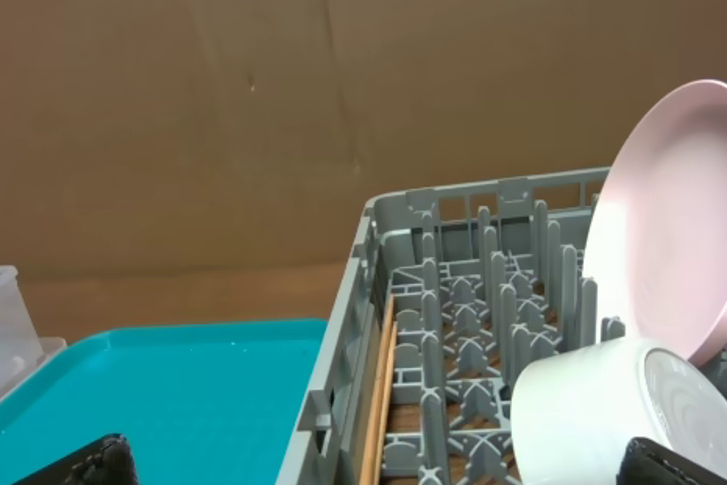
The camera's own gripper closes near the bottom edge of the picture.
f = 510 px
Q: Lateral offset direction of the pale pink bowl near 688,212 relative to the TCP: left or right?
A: right
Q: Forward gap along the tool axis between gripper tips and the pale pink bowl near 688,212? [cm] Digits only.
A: 23.1
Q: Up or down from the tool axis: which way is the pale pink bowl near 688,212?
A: down
